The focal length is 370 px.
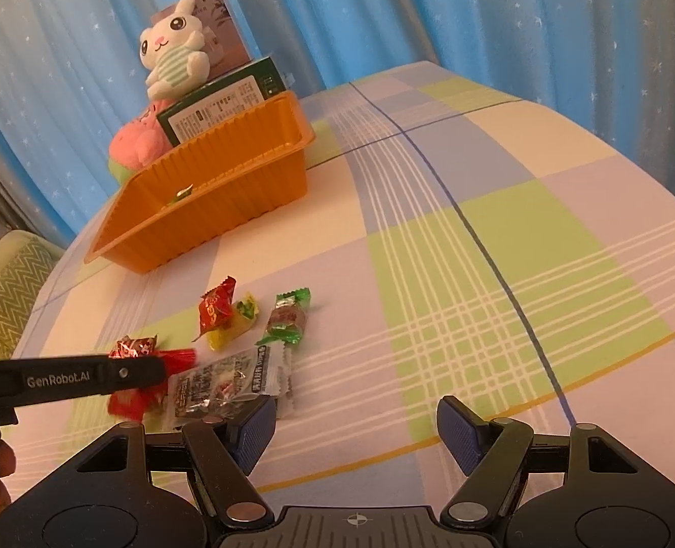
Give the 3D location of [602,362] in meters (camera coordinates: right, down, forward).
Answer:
(0.129, 0.040, 0.148)

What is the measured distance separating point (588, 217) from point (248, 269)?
27.0cm

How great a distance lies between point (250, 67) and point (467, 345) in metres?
0.512

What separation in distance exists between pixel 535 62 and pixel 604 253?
702 millimetres

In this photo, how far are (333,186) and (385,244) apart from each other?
124 millimetres

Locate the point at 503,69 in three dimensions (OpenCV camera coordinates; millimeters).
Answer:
(374, -487, 729)

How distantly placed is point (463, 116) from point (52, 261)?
1.439m

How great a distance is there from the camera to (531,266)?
21.0 cm

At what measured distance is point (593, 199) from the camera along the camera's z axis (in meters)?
0.231

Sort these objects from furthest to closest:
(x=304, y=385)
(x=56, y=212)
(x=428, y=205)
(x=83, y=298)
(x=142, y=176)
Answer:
(x=56, y=212)
(x=142, y=176)
(x=83, y=298)
(x=428, y=205)
(x=304, y=385)

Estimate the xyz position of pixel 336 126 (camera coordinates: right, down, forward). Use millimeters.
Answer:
(-2, -209, 509)

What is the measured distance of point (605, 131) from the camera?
0.764 metres

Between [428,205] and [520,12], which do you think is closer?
[428,205]

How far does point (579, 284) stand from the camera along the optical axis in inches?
7.33

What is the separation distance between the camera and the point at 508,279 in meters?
0.210

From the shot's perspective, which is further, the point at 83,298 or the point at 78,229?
the point at 78,229

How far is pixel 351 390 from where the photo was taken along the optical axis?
0.194 meters

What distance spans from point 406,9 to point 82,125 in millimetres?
1002

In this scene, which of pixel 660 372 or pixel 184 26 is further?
pixel 184 26

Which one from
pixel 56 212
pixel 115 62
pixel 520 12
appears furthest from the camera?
pixel 56 212

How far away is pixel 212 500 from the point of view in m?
0.058

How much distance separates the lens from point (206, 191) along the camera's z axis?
12.70 inches

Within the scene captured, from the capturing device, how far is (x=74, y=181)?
112.6cm
